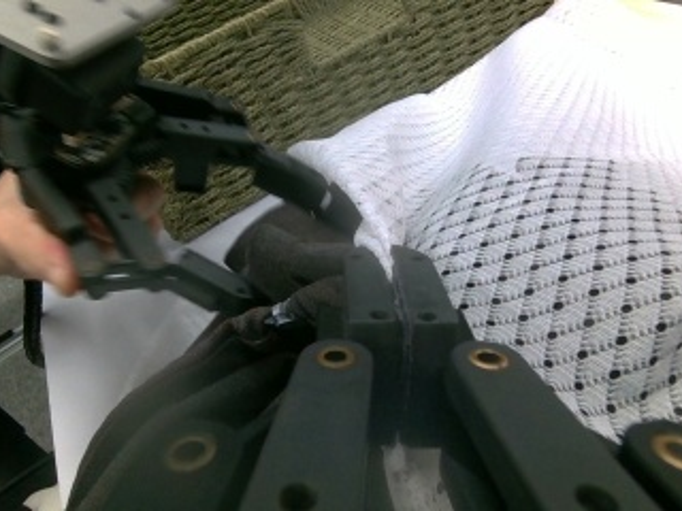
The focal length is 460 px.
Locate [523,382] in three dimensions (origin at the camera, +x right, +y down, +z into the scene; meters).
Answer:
(0.025, 0.018, 0.064)

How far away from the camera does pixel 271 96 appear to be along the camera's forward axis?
318 mm

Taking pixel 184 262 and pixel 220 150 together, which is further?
pixel 220 150

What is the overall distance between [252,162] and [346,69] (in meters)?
0.139

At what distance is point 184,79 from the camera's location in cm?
28.4

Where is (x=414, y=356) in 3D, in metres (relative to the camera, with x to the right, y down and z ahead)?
(0.013, 0.017, 0.079)

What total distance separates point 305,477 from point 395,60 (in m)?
0.346

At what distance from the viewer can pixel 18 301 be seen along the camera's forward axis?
1398 millimetres

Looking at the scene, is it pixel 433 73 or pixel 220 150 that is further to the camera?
pixel 433 73

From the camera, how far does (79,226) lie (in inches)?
7.20

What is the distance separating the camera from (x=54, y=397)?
0.283m

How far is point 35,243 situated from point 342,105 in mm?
224

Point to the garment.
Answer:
(212,416)

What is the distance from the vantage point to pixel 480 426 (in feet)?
0.194

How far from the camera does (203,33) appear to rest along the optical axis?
498mm

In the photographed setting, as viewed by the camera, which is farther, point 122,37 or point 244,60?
point 244,60

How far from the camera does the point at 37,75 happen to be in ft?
0.538

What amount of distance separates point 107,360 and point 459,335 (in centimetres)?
27.2
